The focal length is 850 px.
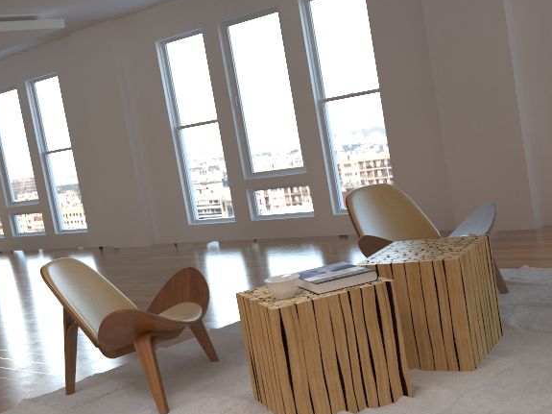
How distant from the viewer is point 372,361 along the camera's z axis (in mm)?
3612

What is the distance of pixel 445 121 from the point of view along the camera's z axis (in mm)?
7422

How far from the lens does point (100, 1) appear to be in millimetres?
8443

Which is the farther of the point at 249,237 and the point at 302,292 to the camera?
the point at 249,237

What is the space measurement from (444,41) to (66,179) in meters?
5.88

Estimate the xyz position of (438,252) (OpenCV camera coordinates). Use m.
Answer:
(0.75, 0.21, 4.07)

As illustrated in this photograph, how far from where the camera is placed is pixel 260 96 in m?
8.89

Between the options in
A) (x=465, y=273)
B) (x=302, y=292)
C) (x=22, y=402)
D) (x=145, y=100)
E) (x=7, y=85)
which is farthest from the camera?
(x=7, y=85)

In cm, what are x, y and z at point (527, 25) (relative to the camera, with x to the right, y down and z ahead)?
(197, -143, 697)

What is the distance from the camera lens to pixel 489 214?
517 cm

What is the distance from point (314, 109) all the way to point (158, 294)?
411 centimetres

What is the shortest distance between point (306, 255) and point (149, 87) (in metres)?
3.29

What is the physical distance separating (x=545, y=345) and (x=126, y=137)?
22.4 ft

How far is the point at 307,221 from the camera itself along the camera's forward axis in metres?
8.72

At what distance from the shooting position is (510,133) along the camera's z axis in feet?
23.3

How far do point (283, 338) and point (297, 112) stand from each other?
5251mm

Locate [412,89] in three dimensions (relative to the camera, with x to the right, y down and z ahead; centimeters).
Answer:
(120, -103, 770)

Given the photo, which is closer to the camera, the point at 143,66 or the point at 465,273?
the point at 465,273

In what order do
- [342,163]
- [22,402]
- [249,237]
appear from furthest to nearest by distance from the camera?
1. [249,237]
2. [342,163]
3. [22,402]

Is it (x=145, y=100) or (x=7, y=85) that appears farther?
(x=7, y=85)

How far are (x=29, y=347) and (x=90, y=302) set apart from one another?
1628 millimetres

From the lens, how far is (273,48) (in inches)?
341

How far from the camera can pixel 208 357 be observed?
4.66 meters
